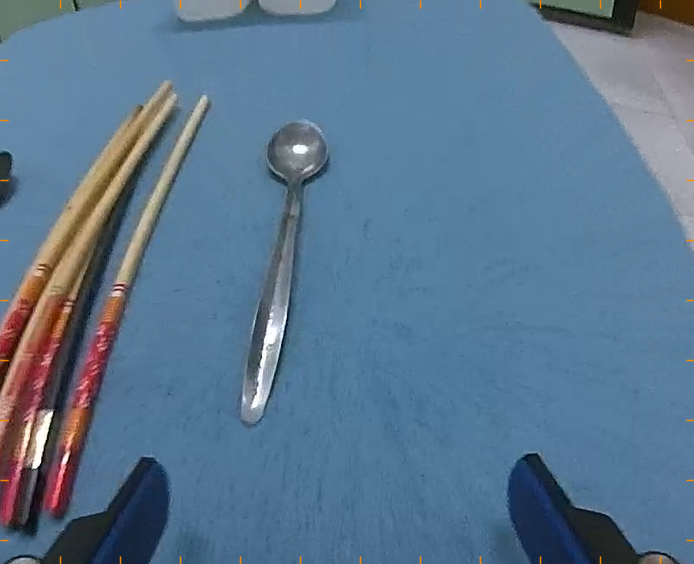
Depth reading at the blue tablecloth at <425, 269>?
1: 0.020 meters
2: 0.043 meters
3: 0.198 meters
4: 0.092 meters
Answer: 3
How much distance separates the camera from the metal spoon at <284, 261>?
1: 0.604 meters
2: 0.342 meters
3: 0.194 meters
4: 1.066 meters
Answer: 3
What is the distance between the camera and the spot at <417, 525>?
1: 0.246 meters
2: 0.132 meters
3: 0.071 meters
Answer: 2
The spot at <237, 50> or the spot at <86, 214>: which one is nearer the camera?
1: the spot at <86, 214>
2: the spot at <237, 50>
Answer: 1
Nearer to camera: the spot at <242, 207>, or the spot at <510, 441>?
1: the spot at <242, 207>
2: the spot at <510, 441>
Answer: 2
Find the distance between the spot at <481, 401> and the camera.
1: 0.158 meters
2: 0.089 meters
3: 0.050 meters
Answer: 1
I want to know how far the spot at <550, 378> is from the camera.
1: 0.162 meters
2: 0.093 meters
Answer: 1
